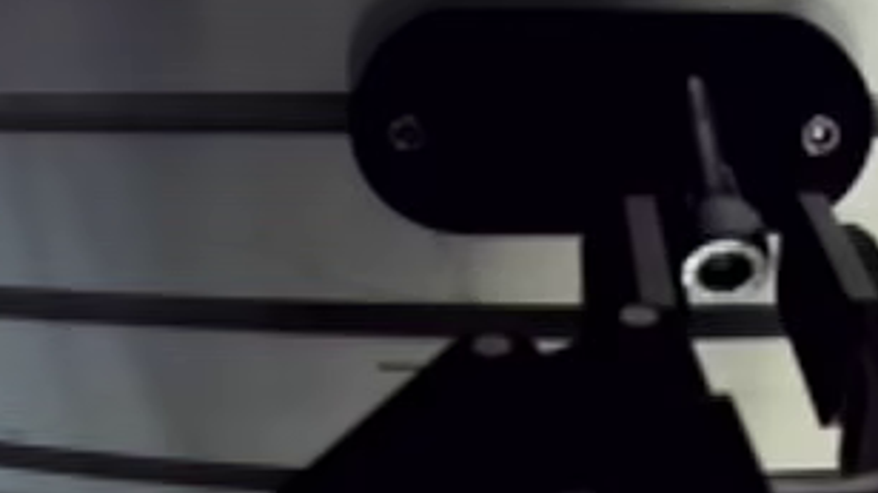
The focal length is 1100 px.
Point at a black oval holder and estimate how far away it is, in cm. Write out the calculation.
Position in the image: (497, 121)
Edges: (346, 122), (873, 122)
Apparent size = 873 − 346 = 527 px
Real size ≈ 10.5 cm
Depth = focal length × real size / apparent size = 1100 × 10.5 / 527 = 21.9 cm
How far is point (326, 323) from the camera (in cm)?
24.8
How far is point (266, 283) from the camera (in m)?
0.239
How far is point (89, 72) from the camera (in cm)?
22.1
